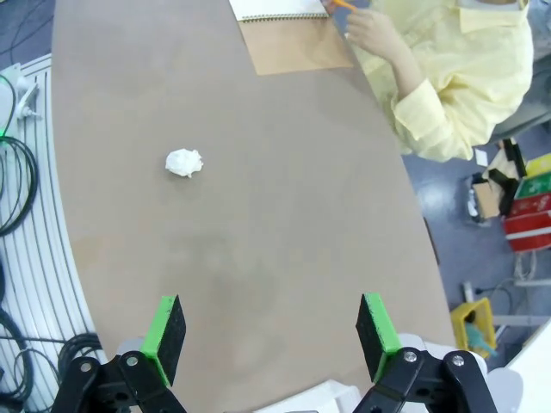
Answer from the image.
- If I'm looking through this camera, how far away is the surface at (54, 272)? Answer in mm. No need to be exact. Don't use digits.
- Five hundred millimetres.
- The surface at (43, 314) from the surface at (486, 360), distance? Answer in mm. No need to be exact. Don't use digits.
- Two thousand two hundred ninety-eight millimetres.
- Tell me: the surface at (162, 198) or the surface at (390, 281), which is nearer the camera?
- The surface at (162, 198).
